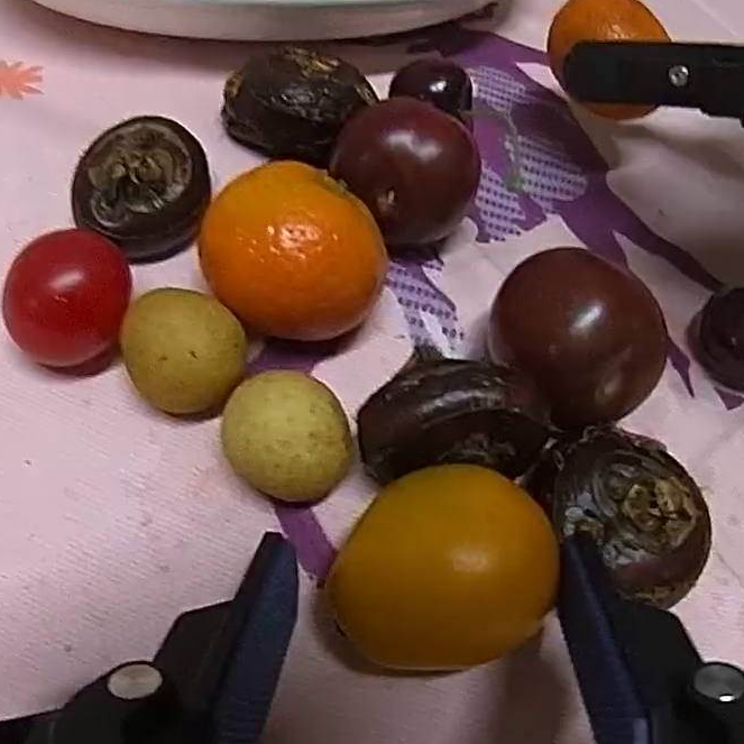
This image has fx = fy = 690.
the depth move for the white oval plate at x=256, y=9 to reach the yellow-orange kumquat at x=447, y=567, relative to the camera, is closer
Toward the red cherry tomato at x=65, y=297, the yellow-orange kumquat at x=447, y=567 must move in the image in this vertical direction: up.
Moving the red cherry tomato at x=65, y=297 over to the white oval plate at x=256, y=9 requires a horizontal shift in the frame to the right.
The way the white oval plate at x=256, y=9 must go, vertically in the frame, to land at the yellow-orange kumquat at x=447, y=567 is down.
If the red cherry tomato at x=65, y=297 were picked up and set down at the yellow-orange kumquat at x=447, y=567, it would have traveled across the image to the right.
